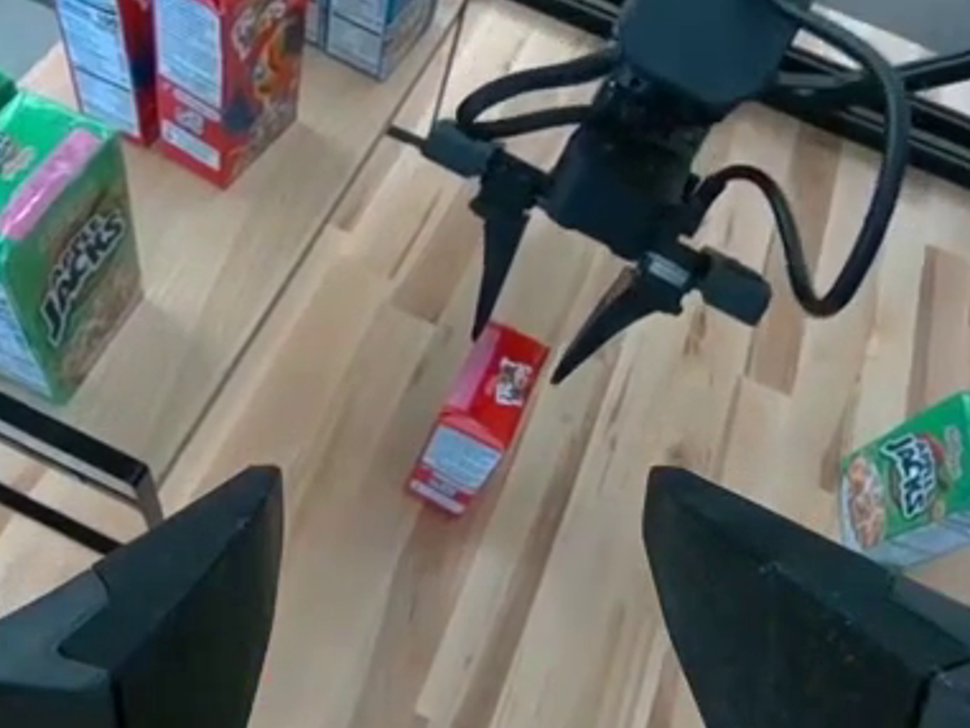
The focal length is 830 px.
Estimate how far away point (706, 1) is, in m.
0.29
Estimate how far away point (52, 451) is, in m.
0.35
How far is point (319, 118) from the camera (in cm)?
48.9
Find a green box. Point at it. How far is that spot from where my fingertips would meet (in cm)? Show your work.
Where the fingertips would meet: at (476, 507), depth ≈ 11.0 cm
Green box: at (940, 492), depth ≈ 49.2 cm
Ahead = object depth - fingertip depth = 49.2 - 11.0 = 38.2 cm
Right of the fingertips ≈ 31.6 cm
Down from the fingertips ≈ 5.9 cm
Distance = √(ahead² + right² + down²) = √(38.2² + 31.6² + 5.9²) = 49.9 cm
